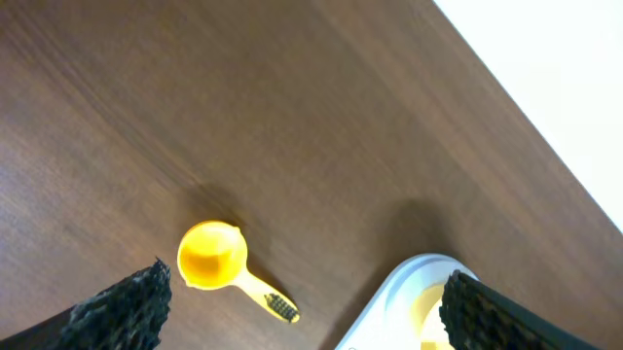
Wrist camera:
The camera is separated from the yellow scoop by 0.33 metres.
The scale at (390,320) lies ahead of the gripper tips, along the gripper axis, by 0.17 metres.
To point right at the scale, I need to shift 0.09 metres right and 0.23 metres down.
The TCP must translate sideways to align with the yellow scoop, by 0.10 metres left.
